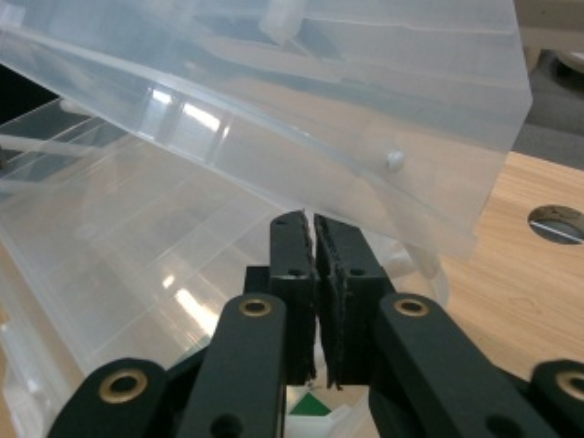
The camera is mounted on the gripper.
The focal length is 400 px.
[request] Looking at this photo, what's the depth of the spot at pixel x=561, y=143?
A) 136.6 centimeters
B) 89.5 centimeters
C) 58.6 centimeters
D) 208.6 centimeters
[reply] A
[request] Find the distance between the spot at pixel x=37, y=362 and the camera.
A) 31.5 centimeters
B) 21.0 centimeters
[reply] B
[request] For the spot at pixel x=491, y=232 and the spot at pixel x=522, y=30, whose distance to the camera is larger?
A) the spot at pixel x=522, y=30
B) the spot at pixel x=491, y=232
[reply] A
